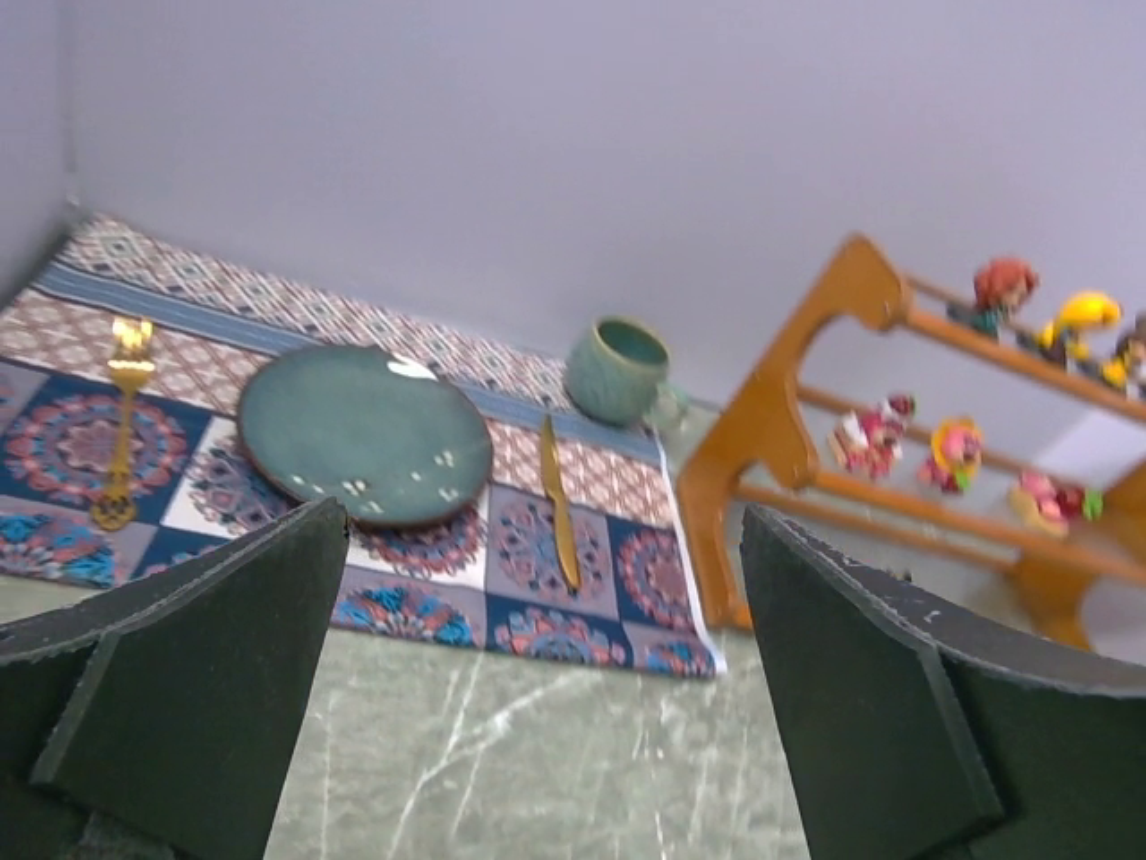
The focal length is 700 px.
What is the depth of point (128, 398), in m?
0.537
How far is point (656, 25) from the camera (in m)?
0.608
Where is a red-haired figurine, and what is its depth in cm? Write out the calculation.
Pixel: (1005, 282)
Endpoints: (974, 278), (1015, 311)
Span in pixels = sqrt((1015 - 974)^2 + (311 - 278)^2) = 53 px
Actual span ≈ 4.1 cm
Depth = focal length * actual span / span in pixels = 700 * 4.1 / 53 = 54.2 cm
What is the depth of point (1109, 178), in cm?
73.4
